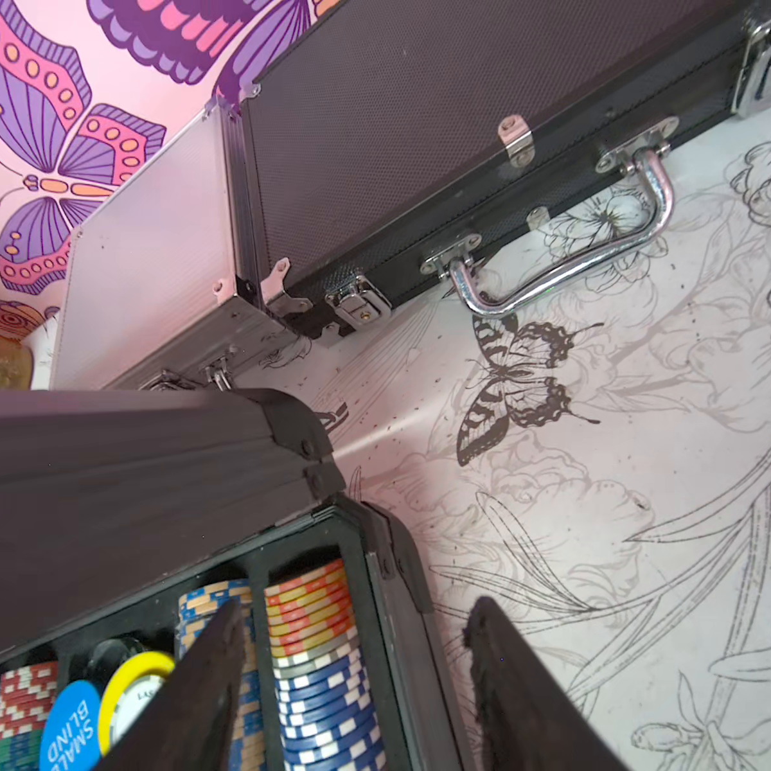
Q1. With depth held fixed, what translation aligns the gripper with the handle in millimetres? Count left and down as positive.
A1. -131, -82

